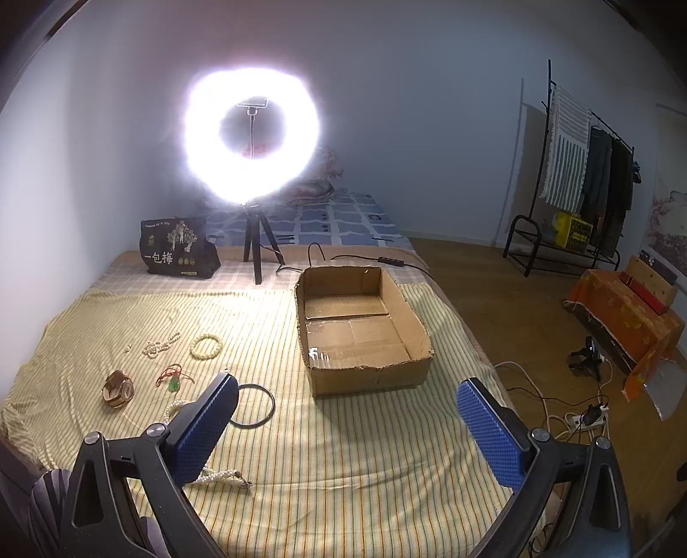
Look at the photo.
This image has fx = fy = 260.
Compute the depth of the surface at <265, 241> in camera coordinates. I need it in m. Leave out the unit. 0.843
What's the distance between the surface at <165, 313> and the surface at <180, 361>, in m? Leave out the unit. 0.159
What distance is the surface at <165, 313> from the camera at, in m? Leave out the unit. 0.453
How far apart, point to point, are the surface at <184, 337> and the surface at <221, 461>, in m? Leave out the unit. 0.248
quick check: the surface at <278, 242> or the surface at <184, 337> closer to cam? surface at <184, 337>
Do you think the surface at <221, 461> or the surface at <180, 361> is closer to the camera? surface at <221, 461>
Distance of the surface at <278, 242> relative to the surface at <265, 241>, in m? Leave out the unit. 0.045
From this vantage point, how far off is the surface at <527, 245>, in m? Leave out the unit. 1.988
